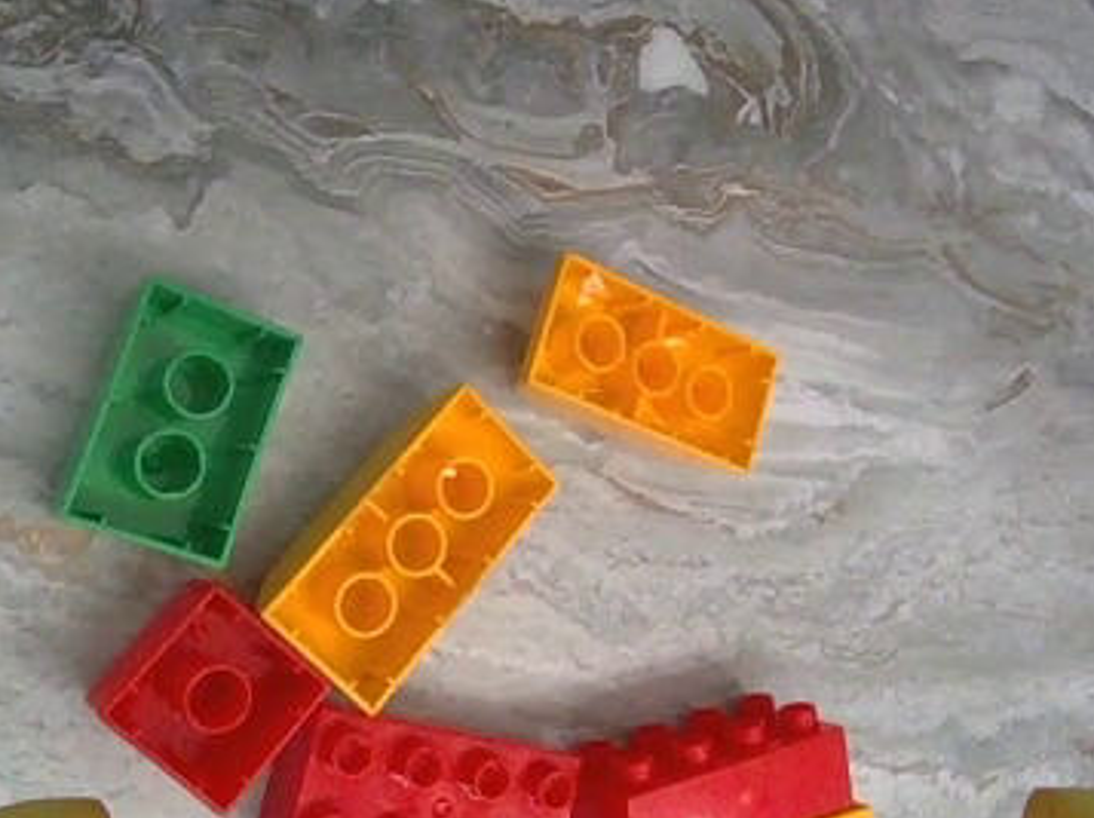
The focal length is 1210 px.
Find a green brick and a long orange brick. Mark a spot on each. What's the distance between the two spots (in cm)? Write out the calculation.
Green brick: pixel (182, 424), depth ≈ 23.3 cm
Long orange brick: pixel (412, 546), depth ≈ 25.2 cm
Difference in the image plane ≈ 5.0 cm
Depth difference = 25.2 - 23.3 = 1.9 cm
Distance = sqrt(difference in the image plane^2 + depth difference^2) = sqrt(5.0^2 + 1.9^2) = 5.3 cm
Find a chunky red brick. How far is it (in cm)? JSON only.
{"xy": [709, 782], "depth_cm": 26.8}
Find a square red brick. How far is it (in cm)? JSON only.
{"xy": [209, 690], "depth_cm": 22.9}
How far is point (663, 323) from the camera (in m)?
0.282
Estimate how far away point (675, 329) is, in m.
0.286
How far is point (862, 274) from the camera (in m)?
0.341
